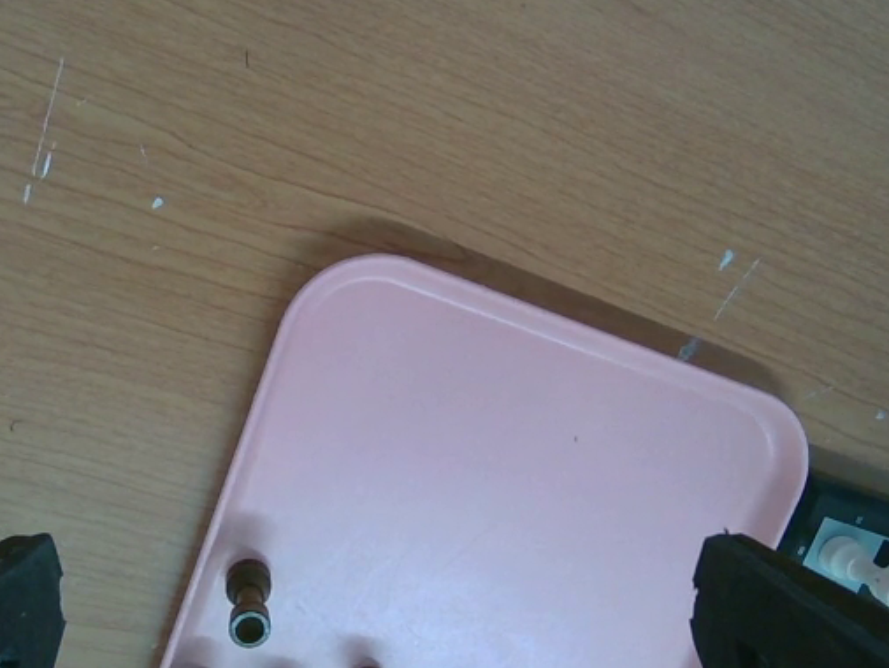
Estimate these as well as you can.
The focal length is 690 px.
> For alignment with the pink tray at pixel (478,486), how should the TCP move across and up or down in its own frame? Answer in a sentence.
Move the gripper 1.5 in to the right and 3.6 in down.
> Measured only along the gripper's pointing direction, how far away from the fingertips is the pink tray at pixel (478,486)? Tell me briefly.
About 5.6 in along the axis.
